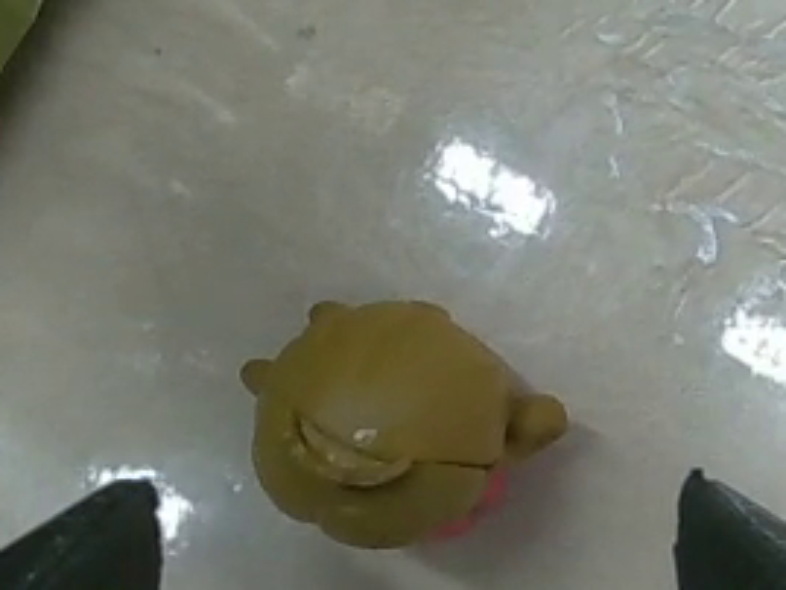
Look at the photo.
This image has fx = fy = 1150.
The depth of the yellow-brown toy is 6.0 inches.
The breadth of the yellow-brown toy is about 1.4 inches.
